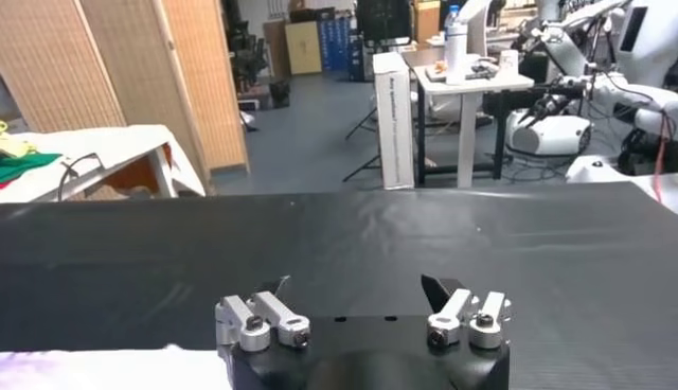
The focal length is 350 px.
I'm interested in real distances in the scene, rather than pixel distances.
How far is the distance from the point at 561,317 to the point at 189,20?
2.577 m

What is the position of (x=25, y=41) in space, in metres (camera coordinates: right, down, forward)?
(-1.726, -0.871, 1.895)

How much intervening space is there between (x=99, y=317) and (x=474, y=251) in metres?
0.435

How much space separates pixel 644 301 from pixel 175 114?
2.443m

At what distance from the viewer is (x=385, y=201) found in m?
0.541

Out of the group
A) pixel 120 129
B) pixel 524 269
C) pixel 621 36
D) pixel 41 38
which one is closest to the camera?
pixel 524 269

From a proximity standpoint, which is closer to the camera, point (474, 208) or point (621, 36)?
point (474, 208)

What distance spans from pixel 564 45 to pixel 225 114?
242.9 cm

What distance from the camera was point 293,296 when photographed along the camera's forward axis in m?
0.381

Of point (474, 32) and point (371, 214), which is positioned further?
point (474, 32)

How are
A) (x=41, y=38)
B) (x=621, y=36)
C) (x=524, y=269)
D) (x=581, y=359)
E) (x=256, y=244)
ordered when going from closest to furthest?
(x=581, y=359) < (x=524, y=269) < (x=256, y=244) < (x=621, y=36) < (x=41, y=38)

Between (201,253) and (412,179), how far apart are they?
0.992m

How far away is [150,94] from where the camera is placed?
7.228 feet

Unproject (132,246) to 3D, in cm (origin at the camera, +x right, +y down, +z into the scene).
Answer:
(-30.8, 6.6, 51.2)

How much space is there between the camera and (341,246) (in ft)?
1.482

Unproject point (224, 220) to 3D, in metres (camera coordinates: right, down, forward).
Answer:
(-0.185, 0.031, 0.549)

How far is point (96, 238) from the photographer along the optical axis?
54.4cm

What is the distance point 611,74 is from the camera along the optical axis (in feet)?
4.356

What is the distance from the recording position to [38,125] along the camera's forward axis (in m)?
2.052

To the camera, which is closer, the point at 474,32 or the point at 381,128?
the point at 381,128

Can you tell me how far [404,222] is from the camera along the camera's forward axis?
0.487 meters

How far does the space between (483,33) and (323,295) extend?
226.1 cm

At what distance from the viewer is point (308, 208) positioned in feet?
1.814
